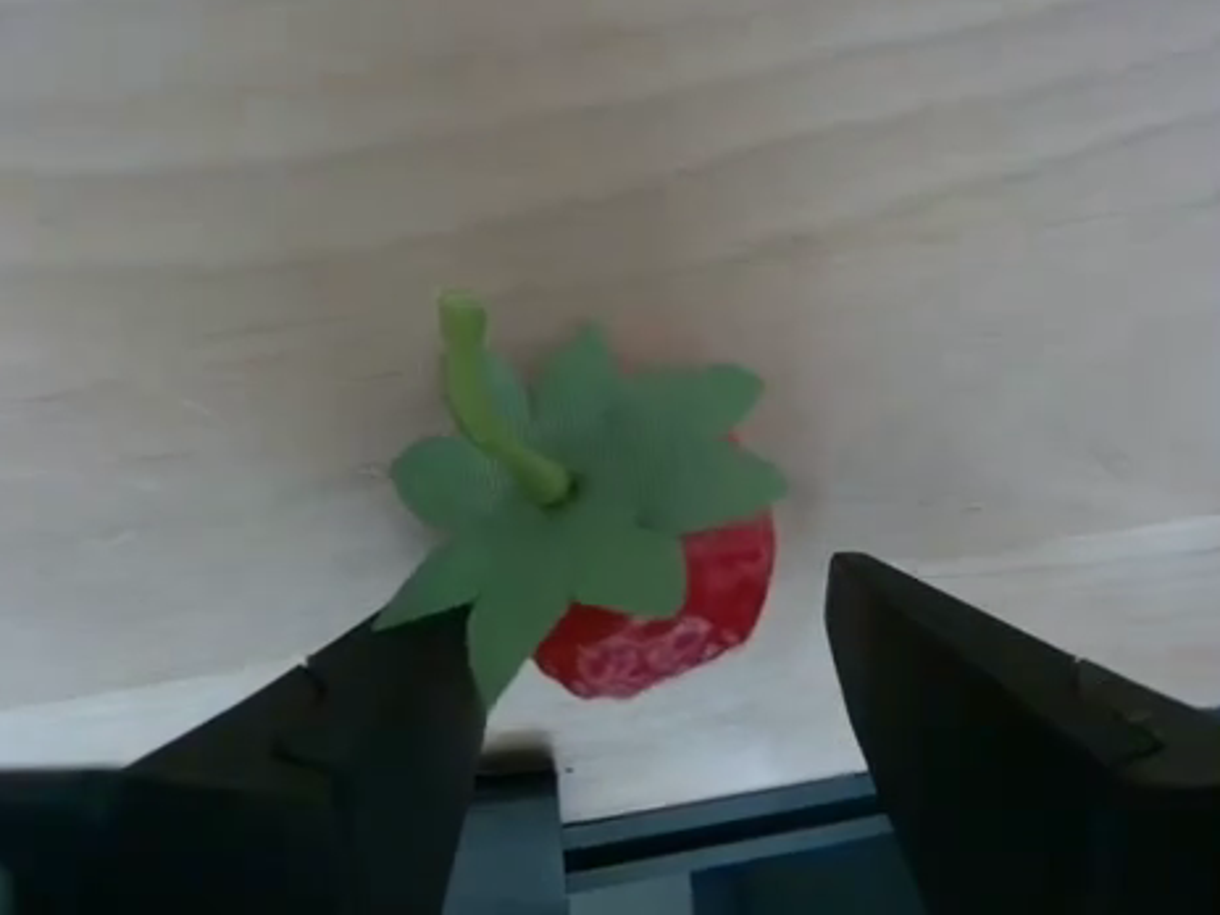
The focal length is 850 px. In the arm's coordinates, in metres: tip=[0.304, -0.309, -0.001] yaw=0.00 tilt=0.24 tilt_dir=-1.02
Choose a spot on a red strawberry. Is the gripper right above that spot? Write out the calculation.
Red strawberry: at (658, 600)
Spot straight below the gripper: (666, 599)
Error right in the image ≈ -0.006 m
Error up in the image ≈ 0.021 m
Image right, in the arm's axes = (cos(yaw), sin(yaw)) = (cos(0.00), sin(0.00)) = (1.000, 0.000)
Image up, in the arm's axes = (-sin(yaw), cos(yaw)) = (0.000, 1.000)
Move = error right * image right + error up * image up = -0.006 * (1.000, 0.000) + 0.021 * (0.000, 1.000) = (-0.006, 0.021) m
Goal = tip + move = (0.304, -0.309) + (-0.006, 0.021) = (0.298, -0.288) m
Length of the move = sqrt((-0.006)^2 + 0.021^2) = 0.022 m
Lined up (within 0.02 m)? 0.022 >= 0.02, so no
